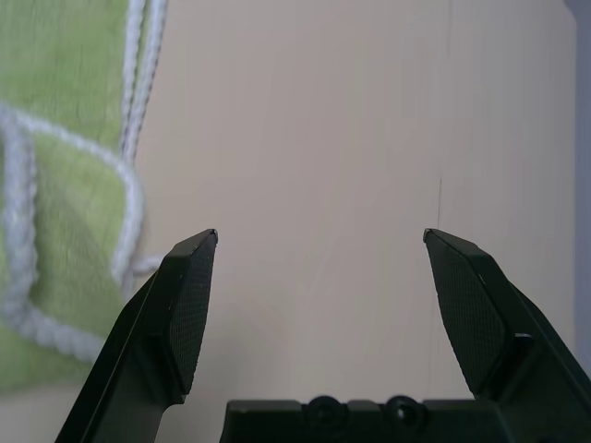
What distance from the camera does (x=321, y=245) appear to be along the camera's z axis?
0.938ft

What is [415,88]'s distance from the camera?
34.7 centimetres

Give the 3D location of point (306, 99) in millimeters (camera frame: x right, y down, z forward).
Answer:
(13, -96, 283)

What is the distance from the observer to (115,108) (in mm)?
196

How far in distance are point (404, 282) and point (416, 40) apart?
9.27 inches

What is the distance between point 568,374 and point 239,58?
253mm

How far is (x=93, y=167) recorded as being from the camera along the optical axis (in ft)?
0.637

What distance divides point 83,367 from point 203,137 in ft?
0.505

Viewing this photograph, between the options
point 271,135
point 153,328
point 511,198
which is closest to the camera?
point 153,328

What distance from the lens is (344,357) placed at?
0.965ft

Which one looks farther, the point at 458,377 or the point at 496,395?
the point at 458,377

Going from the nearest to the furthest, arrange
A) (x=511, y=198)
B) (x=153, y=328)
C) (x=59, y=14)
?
(x=153, y=328)
(x=59, y=14)
(x=511, y=198)

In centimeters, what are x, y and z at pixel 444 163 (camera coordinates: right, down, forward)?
(15.7, -5.9, 36.8)

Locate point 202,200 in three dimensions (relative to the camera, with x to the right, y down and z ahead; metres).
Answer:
(-0.057, -0.014, 0.240)

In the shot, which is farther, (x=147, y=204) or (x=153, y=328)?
(x=147, y=204)

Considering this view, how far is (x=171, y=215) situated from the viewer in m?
0.229

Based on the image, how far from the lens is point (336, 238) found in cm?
29.3

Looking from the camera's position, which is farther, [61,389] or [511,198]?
[511,198]

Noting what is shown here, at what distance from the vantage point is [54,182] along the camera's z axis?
18.5 centimetres

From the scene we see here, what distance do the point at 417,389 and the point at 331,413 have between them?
318 mm

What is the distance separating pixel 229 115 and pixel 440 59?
261mm

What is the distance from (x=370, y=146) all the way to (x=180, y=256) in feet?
0.803

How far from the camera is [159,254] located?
22.3 centimetres
